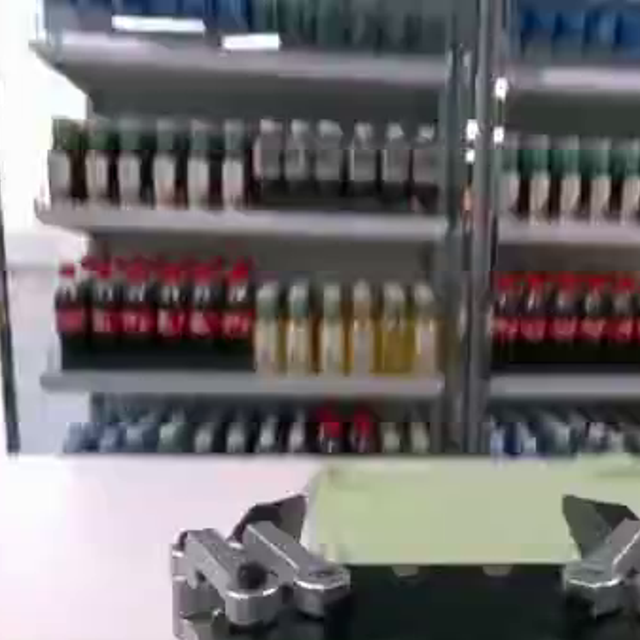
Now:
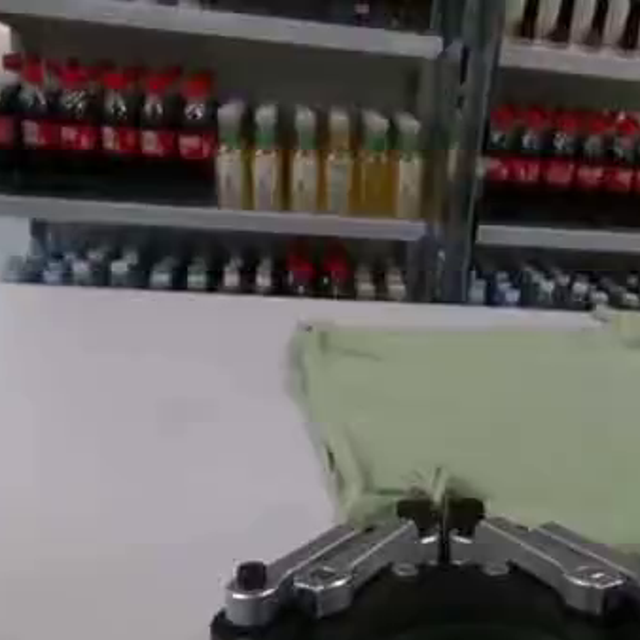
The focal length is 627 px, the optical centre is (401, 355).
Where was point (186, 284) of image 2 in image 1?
[225, 445]
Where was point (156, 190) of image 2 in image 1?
[202, 362]
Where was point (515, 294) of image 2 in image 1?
[533, 441]
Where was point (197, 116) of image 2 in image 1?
[238, 298]
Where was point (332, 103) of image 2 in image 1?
[355, 280]
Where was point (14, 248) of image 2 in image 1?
[76, 417]
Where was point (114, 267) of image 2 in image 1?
[162, 431]
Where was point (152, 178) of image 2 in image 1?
[199, 353]
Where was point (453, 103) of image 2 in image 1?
[461, 274]
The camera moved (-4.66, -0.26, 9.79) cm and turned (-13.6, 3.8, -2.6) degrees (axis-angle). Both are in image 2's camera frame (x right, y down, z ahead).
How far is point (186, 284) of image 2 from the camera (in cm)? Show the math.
Match in image 1: (225, 445)
Lens distortion: small
Without the rotation = (225, 445) rotated by (13.6, -3.8, 2.6) degrees = (179, 287)
Disparity in x = 179 - 186 = -7 px, too small to triangulate
Estimated depth ~ 135.8 cm
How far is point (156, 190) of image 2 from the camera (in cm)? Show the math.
Match in image 1: (202, 362)
Lens distortion: small
Without the rotation = (202, 362) rotated by (13.6, -3.8, 2.6) degrees = (152, 198)
Disparity in y = 198 - 190 = 8 px, too small to triangulate
Estimated depth ~ 125.6 cm
